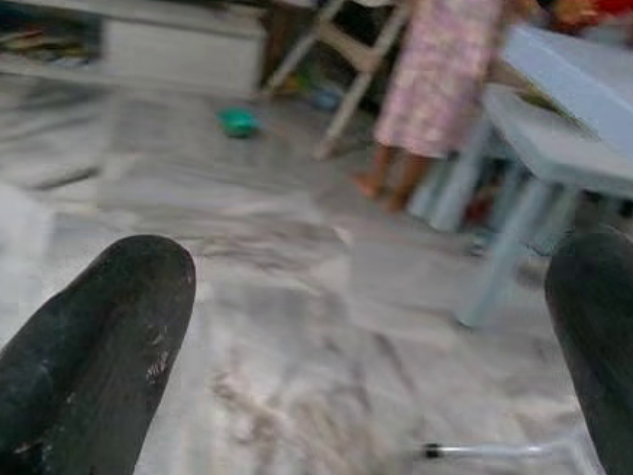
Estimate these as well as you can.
depth check: pixel (225, 439) beyond pixel (404, 83)?
no
What's farther from the viewpoint: pixel (396, 436) or pixel (388, 358)?
pixel (388, 358)
Say how far pixel (99, 291) is from pixel (126, 335).
~0.7cm
Where along the depth axis is pixel (404, 449), counting from the camera?
~109.0cm
